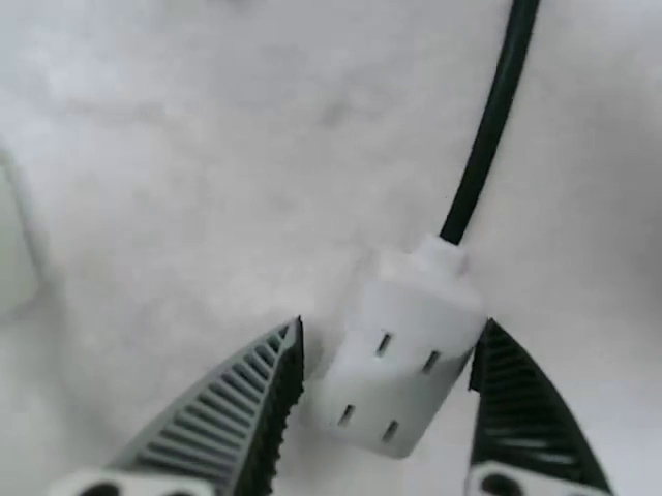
Measured in 3D, the distance from the white moulded outlet socket block at (398,383) to the white table at (156,155) is 0.08 meters.
Looking through the camera, the point at (78,180) is about 0.12 meters away.
The depth of the white table at (156,155) is 0.12 meters.
